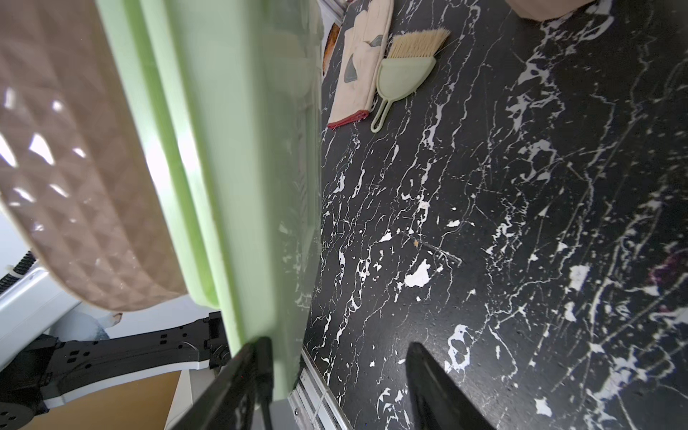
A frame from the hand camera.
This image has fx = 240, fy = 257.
### The point at 482,151 — depth, in centimetres?
Maybe 28.0 cm.

### Find the difference in distance from the camera, the point at 455,230 versus the point at 194,288. [centimetres]
My estimate is 19.7 cm.

### Can you tell if the point at 318,399 is more than 52 cm away from the camera?
no

### Judge whether the point at 399,63 lies more than 20 cm away from the camera.
yes

### Estimate the distance from the camera to the point at 478,293. [centimetres]
25.1 cm from the camera.

### Give me the direct distance from the point at 482,151 to the point at 184,166. [centimetres]
About 30.8 cm.

### Let me check the distance from the point at 399,63 to the point at 194,288. [centimetres]
Approximately 45.3 cm.

### Please report the distance between the lens and the point at 184,166. [centimetres]
Somewhere near 6.7 cm.

